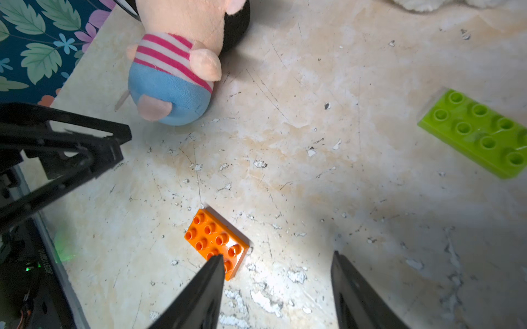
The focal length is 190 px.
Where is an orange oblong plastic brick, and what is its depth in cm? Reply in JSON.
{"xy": [209, 237], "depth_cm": 17.6}
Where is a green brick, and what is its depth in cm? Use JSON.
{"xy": [489, 138], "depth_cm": 12.6}
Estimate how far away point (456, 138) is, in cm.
13.1
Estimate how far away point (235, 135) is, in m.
0.205
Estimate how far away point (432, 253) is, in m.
0.130
